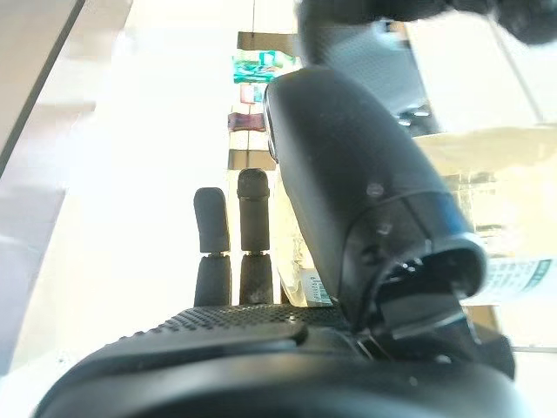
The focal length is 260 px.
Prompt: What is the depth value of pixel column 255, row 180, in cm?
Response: Approximately 12.6cm.

